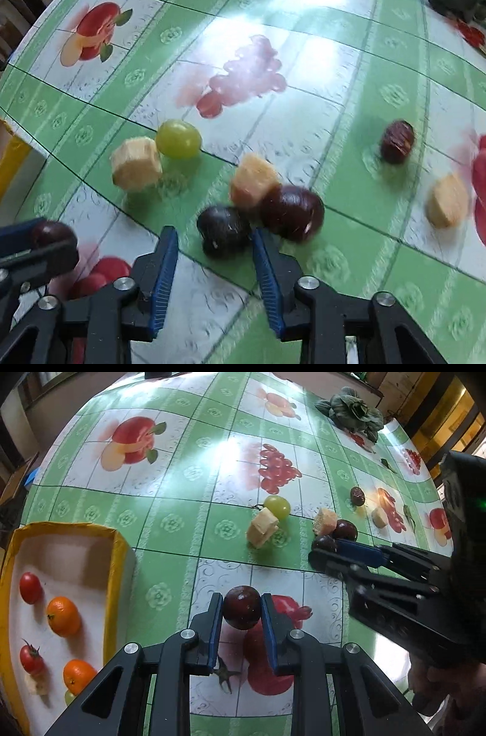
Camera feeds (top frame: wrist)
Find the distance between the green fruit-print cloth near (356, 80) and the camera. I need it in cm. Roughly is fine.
It's 16 cm away.
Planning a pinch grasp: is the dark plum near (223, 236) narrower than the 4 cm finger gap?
Yep
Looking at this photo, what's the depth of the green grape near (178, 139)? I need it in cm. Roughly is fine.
The depth is 15 cm.
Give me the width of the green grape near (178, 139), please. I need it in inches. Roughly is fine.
Roughly 1 in.
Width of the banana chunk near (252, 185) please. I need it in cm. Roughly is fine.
Just about 3 cm.
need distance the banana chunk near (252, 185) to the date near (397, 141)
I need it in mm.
Roughly 86 mm in a straight line.
